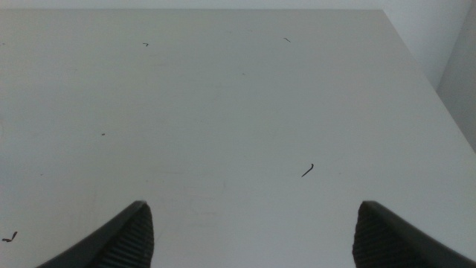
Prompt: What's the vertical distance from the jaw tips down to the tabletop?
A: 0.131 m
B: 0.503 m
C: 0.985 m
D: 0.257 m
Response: A

